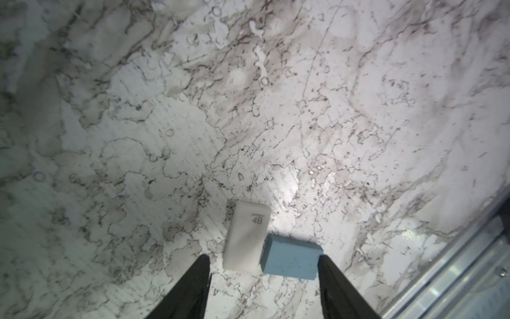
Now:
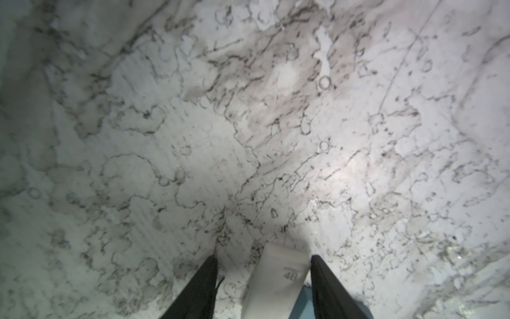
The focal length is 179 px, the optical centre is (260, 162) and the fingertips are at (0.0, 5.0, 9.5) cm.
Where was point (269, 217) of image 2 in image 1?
[237, 180]
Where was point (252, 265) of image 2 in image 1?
[228, 221]
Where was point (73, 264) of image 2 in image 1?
[72, 239]
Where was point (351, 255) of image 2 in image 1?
[301, 205]
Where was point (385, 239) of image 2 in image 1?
[323, 189]
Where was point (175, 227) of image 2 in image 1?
[164, 195]
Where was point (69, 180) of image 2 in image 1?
[72, 162]
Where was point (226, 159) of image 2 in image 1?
[201, 137]
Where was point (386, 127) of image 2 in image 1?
[309, 109]
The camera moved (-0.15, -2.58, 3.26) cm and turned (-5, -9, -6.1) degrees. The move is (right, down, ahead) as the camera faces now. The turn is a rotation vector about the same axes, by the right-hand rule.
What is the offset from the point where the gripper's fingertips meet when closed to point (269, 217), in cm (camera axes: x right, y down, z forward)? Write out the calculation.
Same point in image 1: (237, 180)
Lens distortion: small
Without the rotation = (237, 180) rotated by (5, 9, 6.1) degrees = (264, 163)
Shift in y = 163 - 217 = -54 px
Pixels from centre = 163 - 162 = 1 px
Depth = (focal length * move down - pixels from centre * move ahead) / shift = (179 * (-2.58) - 1 * 3.26) / (-54) = (-461.82 - 3.26) / (-54) = -465.08 / (-54) = 8.6 cm
Right of the camera = (x - centre x) * depth / focal length = (269 - 260) * 8.6 / 179 = 0.4 cm
Down from the camera = (y - centre y) * depth / focal length = (217 - 162) * 8.6 / 179 = 2.6 cm
From the fingertips = (right, down, depth) - fingertips = (0.4, 2.6, 8.6) - (0.0, 5.0, 9.5) = (0.4, -2.4, -0.9) cm
Would closing now pinch that exact spot? no
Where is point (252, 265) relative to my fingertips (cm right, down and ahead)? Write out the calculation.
Same point in image 1: (228, 221)
Lens distortion: small
Without the rotation = (228, 221) rotated by (5, 9, 6.1) degrees = (252, 201)
Shift in y = 201 - 265 = -64 px
Pixels from centre = 201 - 162 = 39 px
Depth = (focal length * move down - pixels from centre * move ahead) / shift = (179 * (-2.58) - 39 * 3.26) / (-64) = (-461.82 - 127.14) / (-64) = -588.96 / (-64) = 9.2 cm
Right of the camera: about -0.4 cm
Down from the camera: about 5.0 cm
From the fingertips = (right, down, depth) - fingertips = (-0.4, 5.0, 9.2) - (0.0, 5.0, 9.5) = (-0.4, 0.0, -0.3) cm
Would closing now pinch that exact spot? yes
